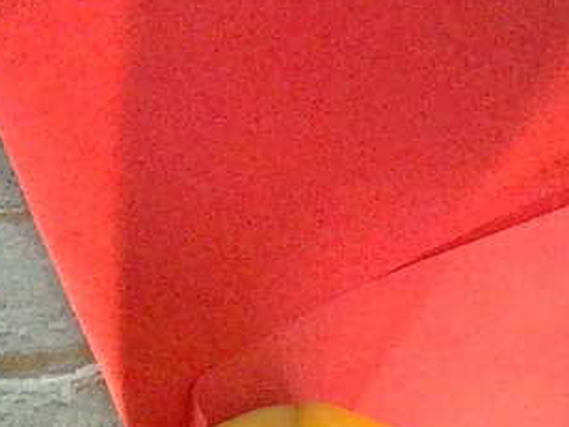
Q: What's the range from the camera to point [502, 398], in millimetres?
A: around 109 mm
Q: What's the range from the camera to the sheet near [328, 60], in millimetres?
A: around 86 mm
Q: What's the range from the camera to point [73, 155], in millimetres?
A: around 75 mm
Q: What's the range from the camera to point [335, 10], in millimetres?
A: around 85 mm
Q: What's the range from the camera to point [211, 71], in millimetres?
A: around 79 mm
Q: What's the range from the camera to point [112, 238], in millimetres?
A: around 79 mm
